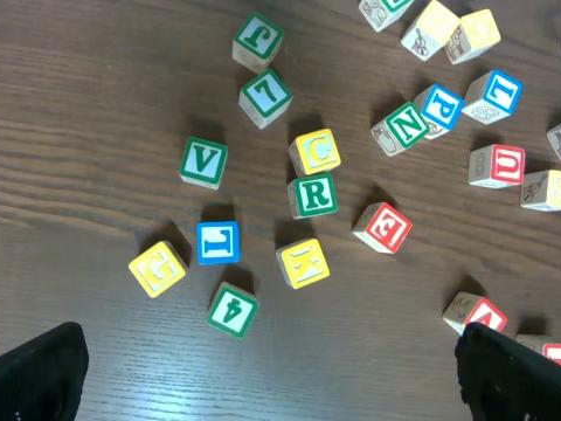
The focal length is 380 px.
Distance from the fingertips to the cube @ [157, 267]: 19.2 cm.
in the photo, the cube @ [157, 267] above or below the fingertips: Above.
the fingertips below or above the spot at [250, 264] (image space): Below.
